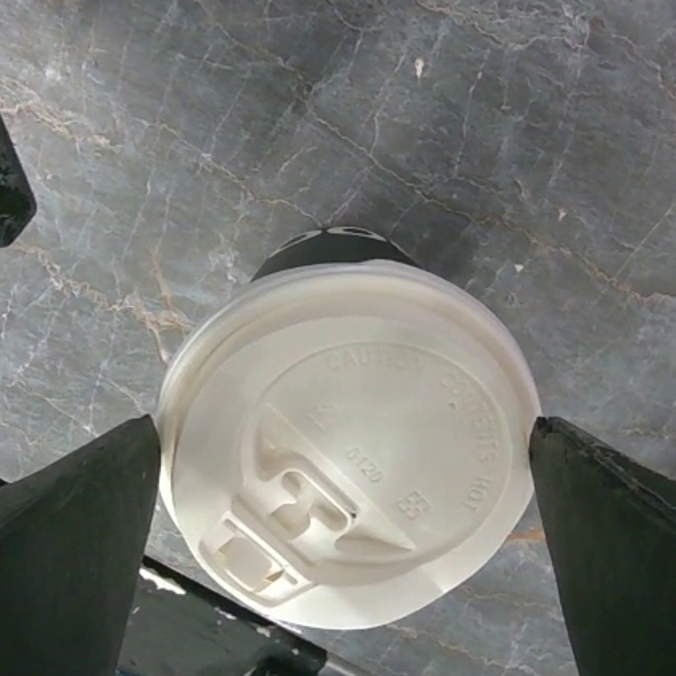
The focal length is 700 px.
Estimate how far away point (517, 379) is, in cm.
14.9
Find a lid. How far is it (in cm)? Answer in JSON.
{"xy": [346, 448], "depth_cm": 14.9}
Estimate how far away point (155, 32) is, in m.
0.222
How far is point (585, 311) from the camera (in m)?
0.267
